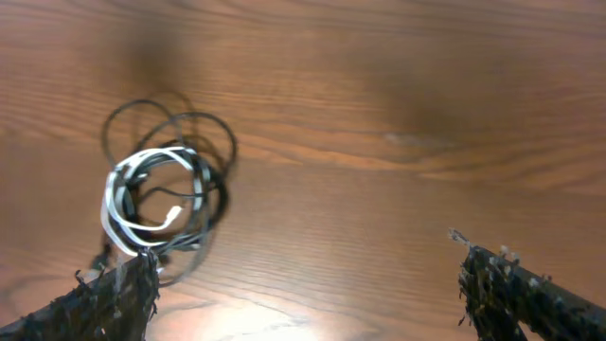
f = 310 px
What's the camera depth reading for the spot at (200,218)? roughly 0.389 metres
What's the camera depth reading for the spot at (249,133)? roughly 0.404 metres
What's the camera depth reading for the spot at (452,150)? roughly 0.370 metres
What's the camera depth reading for the spot at (432,207)? roughly 0.359 metres
